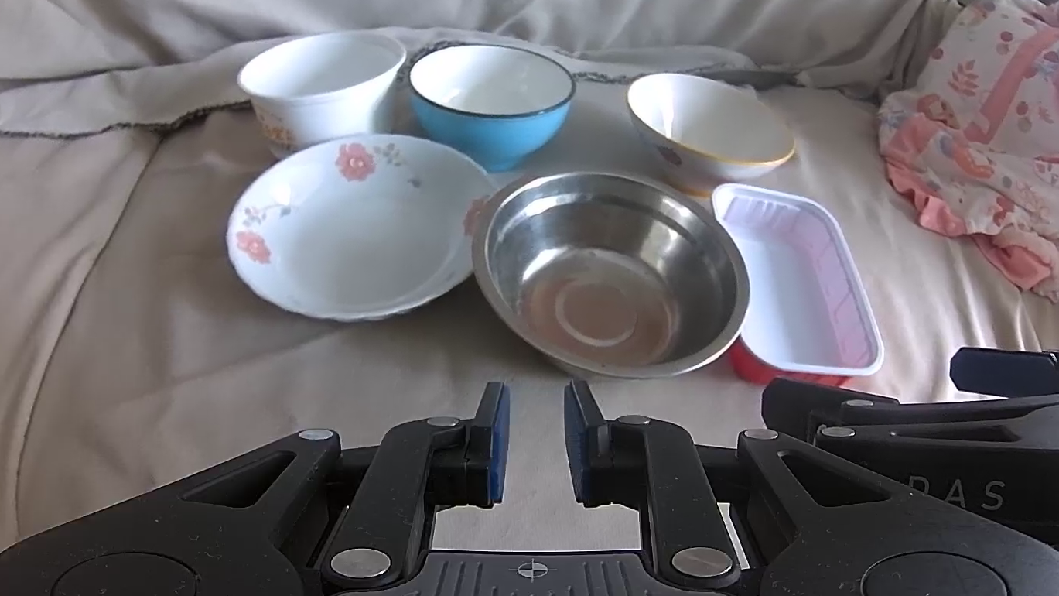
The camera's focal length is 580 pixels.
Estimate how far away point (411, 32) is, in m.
0.651
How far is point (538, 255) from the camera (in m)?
0.359
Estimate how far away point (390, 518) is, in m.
0.069
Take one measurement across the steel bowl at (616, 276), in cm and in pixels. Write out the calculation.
Real size ≈ 15.3 cm
Edge pixels: (474, 271), (747, 279)
Size in the image = √((747 − 474)² + (279 − 271)²) = 273 px
